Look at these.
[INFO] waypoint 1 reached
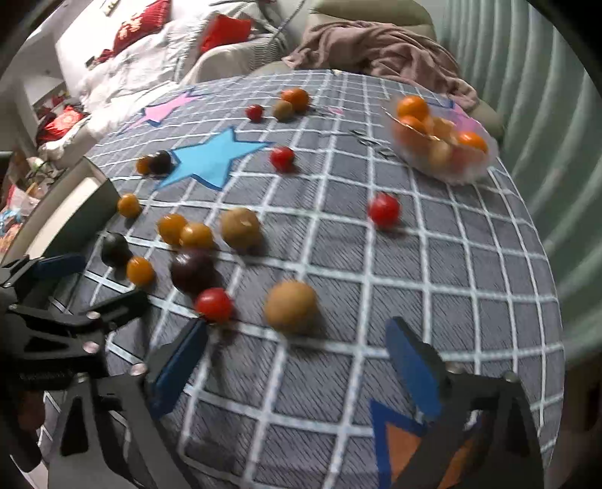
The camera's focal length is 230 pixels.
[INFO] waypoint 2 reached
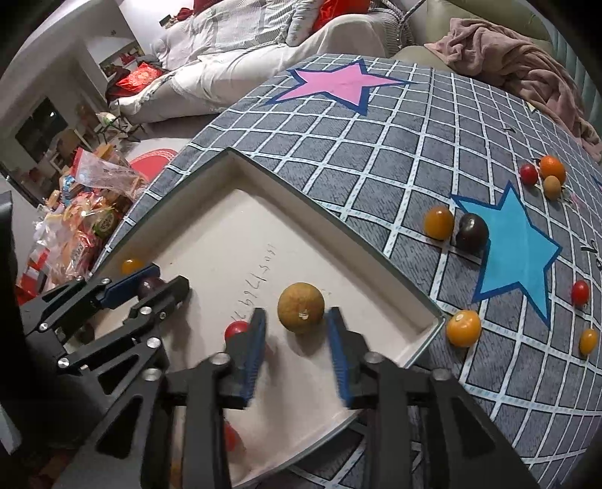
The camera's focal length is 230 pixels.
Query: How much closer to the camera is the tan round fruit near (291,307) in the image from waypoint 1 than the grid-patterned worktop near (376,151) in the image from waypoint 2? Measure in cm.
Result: 8.4
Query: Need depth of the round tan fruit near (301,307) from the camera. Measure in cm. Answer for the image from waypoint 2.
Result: 11.1
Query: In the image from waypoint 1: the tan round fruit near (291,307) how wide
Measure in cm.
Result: 2.5
